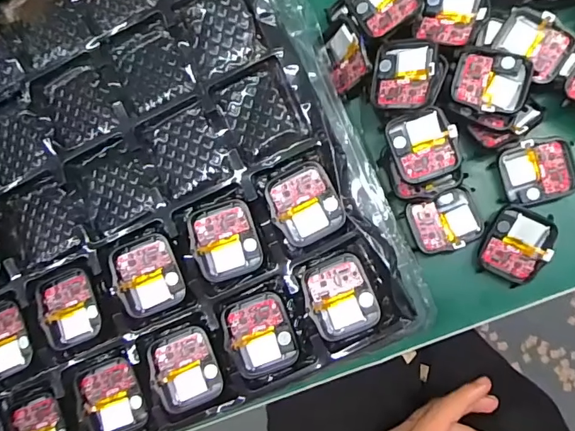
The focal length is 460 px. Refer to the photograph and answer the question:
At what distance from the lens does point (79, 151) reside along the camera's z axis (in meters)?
0.28

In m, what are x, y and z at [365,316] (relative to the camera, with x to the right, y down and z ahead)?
(0.042, 0.055, 0.248)

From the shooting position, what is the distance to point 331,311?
0.25 meters

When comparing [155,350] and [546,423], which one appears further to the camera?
[546,423]

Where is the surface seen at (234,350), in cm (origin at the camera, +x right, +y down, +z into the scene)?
(-2.9, 7.5, 25.7)

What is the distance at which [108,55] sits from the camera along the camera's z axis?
0.28m

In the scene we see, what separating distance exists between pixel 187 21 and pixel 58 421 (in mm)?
245

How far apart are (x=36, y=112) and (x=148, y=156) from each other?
3.07 inches

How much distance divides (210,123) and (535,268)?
214mm

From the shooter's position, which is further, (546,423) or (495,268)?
(546,423)

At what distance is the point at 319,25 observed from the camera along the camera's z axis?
11.83 inches

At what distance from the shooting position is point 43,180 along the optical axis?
282mm

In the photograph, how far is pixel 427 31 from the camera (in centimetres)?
27.9

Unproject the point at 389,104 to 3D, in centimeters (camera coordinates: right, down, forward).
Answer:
(6.2, -6.7, 27.9)

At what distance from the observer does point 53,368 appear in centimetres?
27.0

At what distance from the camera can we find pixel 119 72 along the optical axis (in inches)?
11.18

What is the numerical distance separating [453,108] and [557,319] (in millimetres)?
818

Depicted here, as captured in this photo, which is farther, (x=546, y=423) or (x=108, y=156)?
(x=546, y=423)

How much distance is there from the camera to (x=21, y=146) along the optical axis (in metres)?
0.29

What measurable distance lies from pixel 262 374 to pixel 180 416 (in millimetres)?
52

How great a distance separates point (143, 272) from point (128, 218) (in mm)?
33
